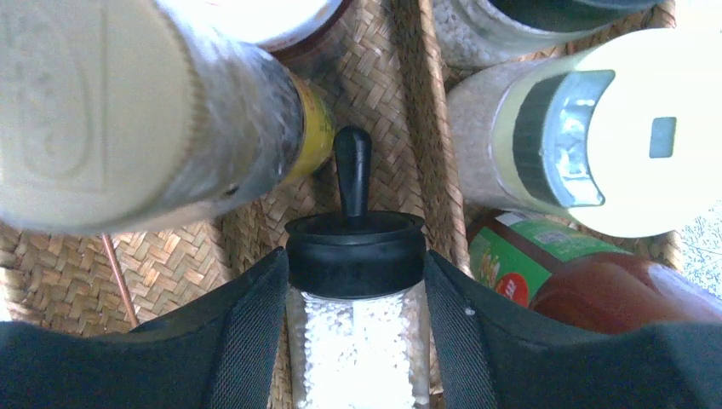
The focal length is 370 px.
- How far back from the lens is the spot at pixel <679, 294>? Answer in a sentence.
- In camera coordinates, the spot at pixel <679, 294> has a depth of 9 cm.
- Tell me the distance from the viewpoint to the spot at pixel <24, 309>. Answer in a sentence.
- The z-distance from the camera to the spot at pixel <24, 309> is 14 cm.
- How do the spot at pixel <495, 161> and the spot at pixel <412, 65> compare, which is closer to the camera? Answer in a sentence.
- In the comparison between the spot at pixel <495, 161> and the spot at pixel <412, 65>, the closer to the camera is the spot at pixel <495, 161>.
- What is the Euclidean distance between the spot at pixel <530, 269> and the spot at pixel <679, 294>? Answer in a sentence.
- The actual distance between the spot at pixel <530, 269> and the spot at pixel <679, 294> is close to 5 cm.
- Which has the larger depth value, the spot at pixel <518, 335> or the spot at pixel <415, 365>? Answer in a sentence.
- Depth comparison of the spot at pixel <518, 335> and the spot at pixel <415, 365>: the farther is the spot at pixel <415, 365>.
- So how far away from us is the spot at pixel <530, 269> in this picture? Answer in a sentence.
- The distance from the camera to the spot at pixel <530, 269> comes out to 14 cm.
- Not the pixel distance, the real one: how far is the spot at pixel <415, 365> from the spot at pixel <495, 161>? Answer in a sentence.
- The estimated distance from the spot at pixel <495, 161> to the spot at pixel <415, 365> is 8 cm.
